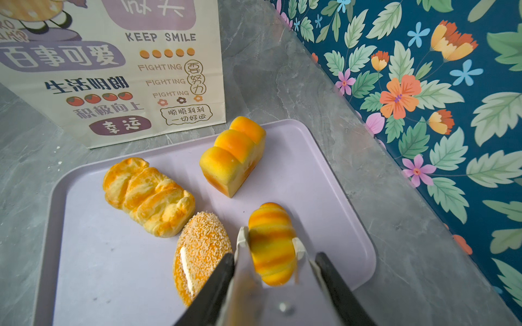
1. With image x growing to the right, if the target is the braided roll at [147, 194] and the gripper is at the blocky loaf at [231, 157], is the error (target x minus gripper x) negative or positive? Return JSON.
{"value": "negative"}
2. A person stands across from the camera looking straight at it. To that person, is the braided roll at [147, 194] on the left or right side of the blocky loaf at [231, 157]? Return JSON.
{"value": "right"}
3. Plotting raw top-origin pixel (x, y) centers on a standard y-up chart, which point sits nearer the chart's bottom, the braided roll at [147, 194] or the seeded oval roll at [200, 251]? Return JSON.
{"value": "the braided roll"}
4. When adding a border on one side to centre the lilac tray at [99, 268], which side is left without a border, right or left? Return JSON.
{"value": "right"}
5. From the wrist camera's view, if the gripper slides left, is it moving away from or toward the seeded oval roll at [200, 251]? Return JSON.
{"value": "toward"}
